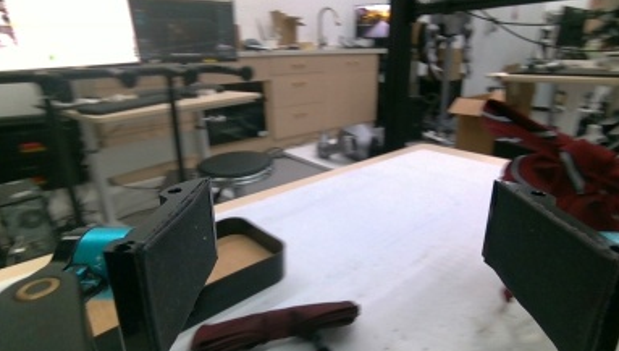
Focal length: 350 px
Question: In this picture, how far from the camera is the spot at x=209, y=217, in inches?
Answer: 3.8 inches

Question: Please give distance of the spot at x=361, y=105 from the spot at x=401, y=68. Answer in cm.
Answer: 222.4 centimeters

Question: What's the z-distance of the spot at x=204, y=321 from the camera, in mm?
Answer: 280 millimeters

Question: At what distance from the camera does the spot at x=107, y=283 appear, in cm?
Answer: 7.2 centimeters

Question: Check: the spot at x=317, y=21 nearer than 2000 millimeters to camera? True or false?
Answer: False

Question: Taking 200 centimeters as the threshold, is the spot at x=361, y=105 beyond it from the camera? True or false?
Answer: True

